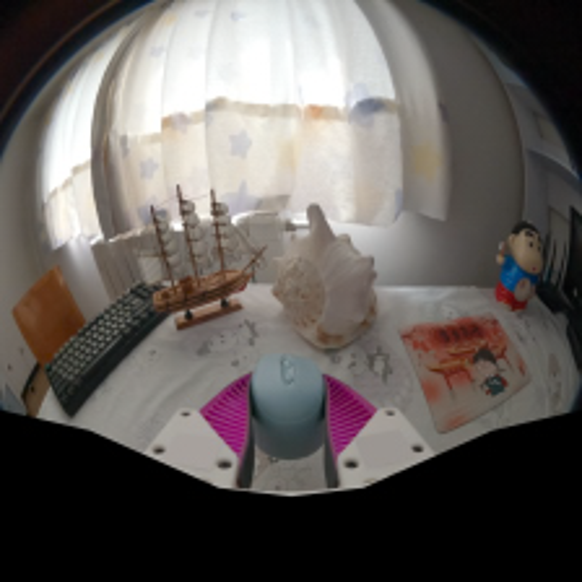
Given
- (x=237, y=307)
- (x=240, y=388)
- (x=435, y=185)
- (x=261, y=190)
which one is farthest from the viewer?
(x=261, y=190)

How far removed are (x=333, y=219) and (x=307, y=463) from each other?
522 millimetres

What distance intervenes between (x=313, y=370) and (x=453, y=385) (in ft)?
0.845

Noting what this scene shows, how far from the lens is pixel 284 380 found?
11.9 centimetres

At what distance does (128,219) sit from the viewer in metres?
0.544

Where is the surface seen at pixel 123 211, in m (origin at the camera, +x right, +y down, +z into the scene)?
(-0.517, -0.241, 0.522)

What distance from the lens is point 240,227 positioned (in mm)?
577

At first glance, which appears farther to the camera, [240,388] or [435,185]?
[435,185]

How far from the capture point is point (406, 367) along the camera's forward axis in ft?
0.925

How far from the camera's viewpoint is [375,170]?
0.426 m

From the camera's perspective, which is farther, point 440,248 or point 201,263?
point 440,248

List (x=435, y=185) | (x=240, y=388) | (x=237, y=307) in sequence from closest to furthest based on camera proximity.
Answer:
(x=240, y=388) < (x=237, y=307) < (x=435, y=185)

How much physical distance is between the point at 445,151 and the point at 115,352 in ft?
2.708

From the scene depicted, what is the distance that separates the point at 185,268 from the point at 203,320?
4.10 inches

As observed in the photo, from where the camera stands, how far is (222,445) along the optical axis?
0.071 meters

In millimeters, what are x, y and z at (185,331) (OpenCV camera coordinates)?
(-185, 72, 364)

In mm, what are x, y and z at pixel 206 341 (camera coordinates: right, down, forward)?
(-137, 84, 345)

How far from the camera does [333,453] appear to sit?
69 mm

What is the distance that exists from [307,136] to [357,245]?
1.139ft

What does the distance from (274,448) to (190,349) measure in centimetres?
26.0

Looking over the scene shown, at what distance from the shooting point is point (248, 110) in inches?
17.74

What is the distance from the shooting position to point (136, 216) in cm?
57.7

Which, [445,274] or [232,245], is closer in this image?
[232,245]
